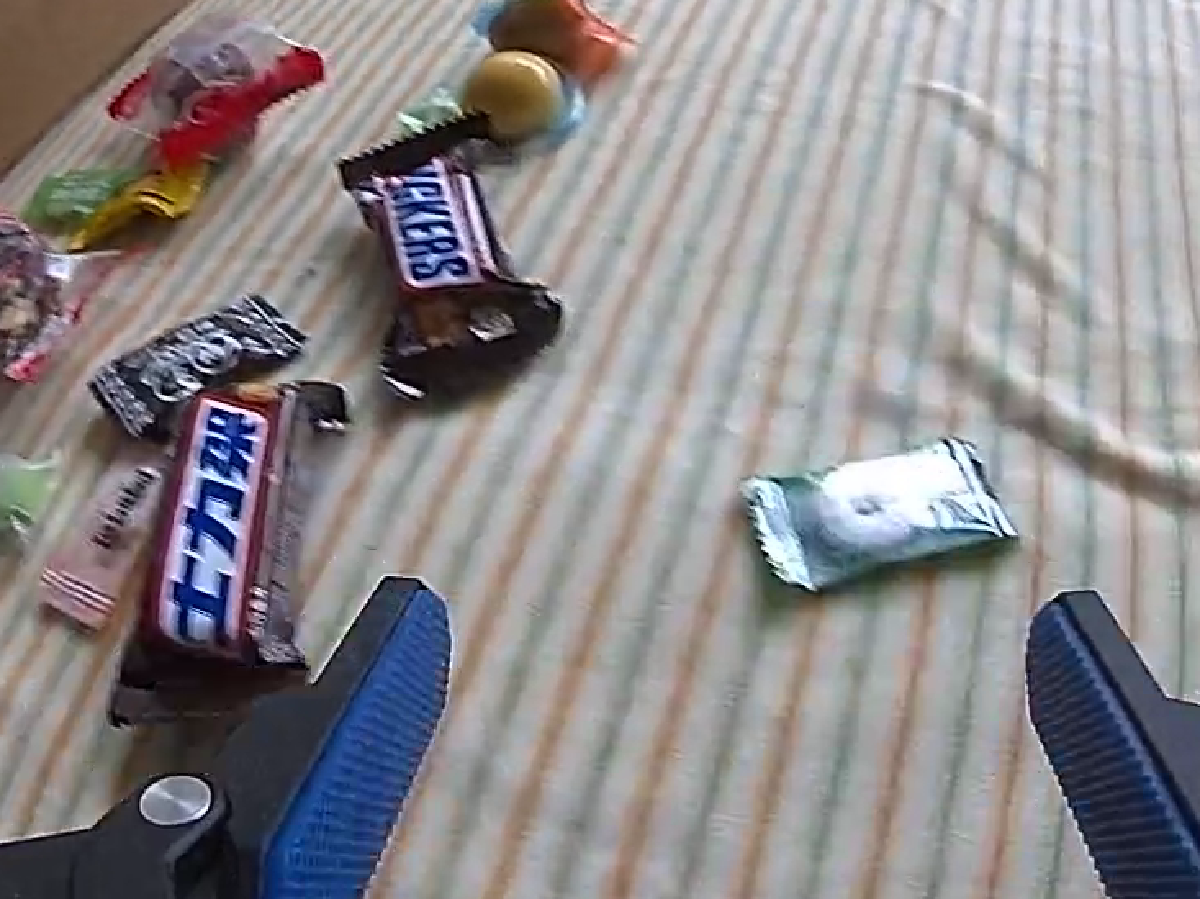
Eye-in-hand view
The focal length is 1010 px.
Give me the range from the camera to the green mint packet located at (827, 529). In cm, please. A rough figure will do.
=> ~18 cm.
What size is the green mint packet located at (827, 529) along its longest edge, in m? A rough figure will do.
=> ~0.04 m.
